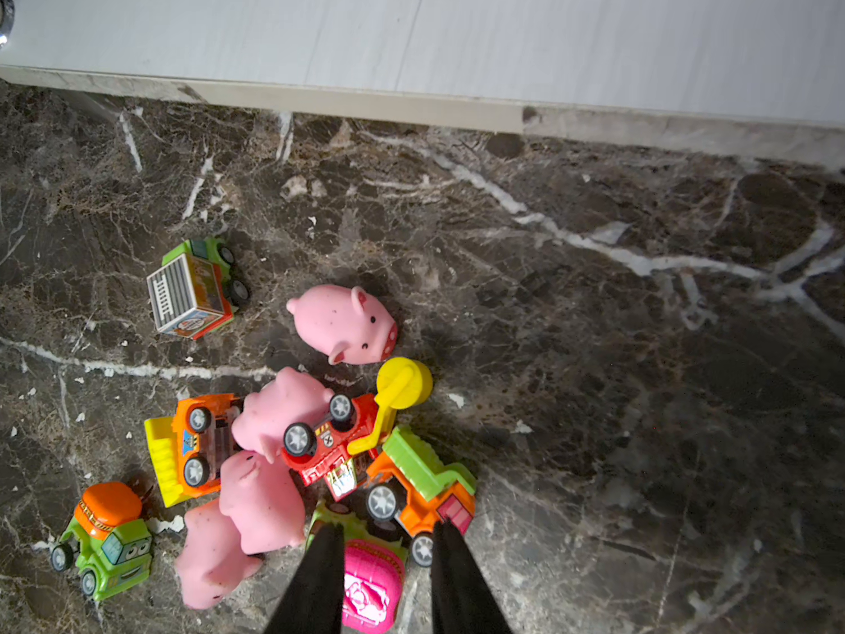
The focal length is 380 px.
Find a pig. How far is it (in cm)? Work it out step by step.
Location: (344, 322)
Opposite edges: (295, 325), (395, 323)
Apparent size = √((395 − 295)² + (325 − 323)²) = 100 px
Real size ≈ 4.6 cm
Depth = focal length × real size ÷ apparent size = 380 × 4.6 ÷ 100 = 17.5 cm
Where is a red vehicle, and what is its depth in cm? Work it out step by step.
Location: (317, 456)
Opposite edges: (313, 482), (340, 394)
Apparent size = √((340 − 313)² + (482 − 394)²) = 92 px
Real size ≈ 3.8 cm
Depth = focal length × real size ÷ apparent size = 380 × 3.8 ÷ 92 = 15.7 cm
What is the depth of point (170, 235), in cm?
23.8
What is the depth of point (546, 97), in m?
0.11
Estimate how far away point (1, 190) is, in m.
0.30
